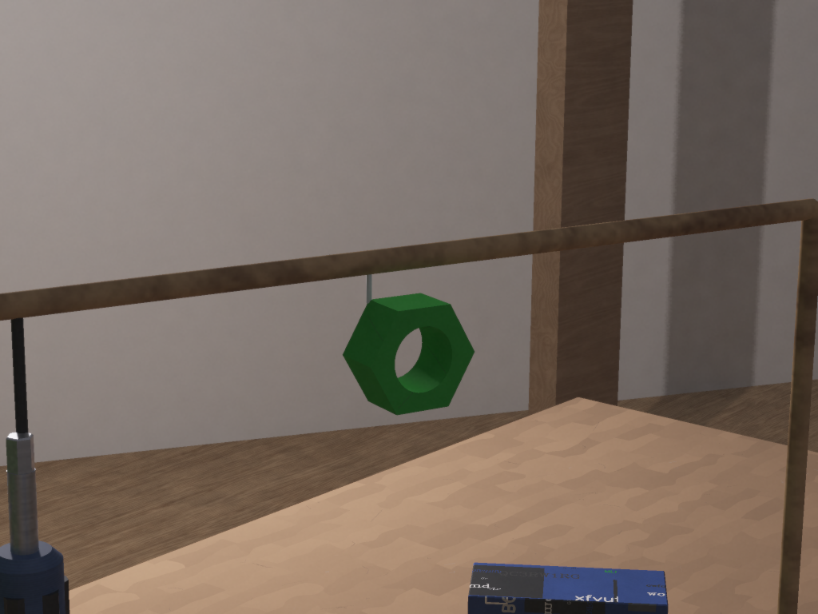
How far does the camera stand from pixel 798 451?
0.650m

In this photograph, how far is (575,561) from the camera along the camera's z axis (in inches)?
56.58

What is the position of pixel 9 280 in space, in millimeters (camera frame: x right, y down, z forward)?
(-773, -52, 3490)

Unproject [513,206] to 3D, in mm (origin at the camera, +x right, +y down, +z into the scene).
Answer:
(222, -214, 3839)

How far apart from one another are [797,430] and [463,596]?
2.445ft

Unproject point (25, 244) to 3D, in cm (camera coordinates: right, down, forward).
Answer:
(-74.3, -12.1, 348.4)

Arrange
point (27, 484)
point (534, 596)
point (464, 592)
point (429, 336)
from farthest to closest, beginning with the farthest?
point (464, 592), point (534, 596), point (429, 336), point (27, 484)

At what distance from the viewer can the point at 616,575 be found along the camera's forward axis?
1216mm

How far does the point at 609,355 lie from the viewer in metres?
3.323

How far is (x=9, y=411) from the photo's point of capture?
3.549 metres

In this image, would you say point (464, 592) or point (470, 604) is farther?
point (464, 592)

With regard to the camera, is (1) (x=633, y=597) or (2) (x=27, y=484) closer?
(2) (x=27, y=484)

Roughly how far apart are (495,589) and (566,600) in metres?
0.049

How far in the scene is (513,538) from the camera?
4.873 ft

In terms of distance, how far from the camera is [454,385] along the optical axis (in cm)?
54.8

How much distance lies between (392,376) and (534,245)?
0.068 meters

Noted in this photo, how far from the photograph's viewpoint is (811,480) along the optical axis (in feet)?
5.357

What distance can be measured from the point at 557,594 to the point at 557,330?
6.588ft

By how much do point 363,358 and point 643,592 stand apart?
0.696 m

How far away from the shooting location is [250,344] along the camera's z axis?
145.57 inches

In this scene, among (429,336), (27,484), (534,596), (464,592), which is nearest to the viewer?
(27,484)

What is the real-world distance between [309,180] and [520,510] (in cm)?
217.7

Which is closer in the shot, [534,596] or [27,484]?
[27,484]
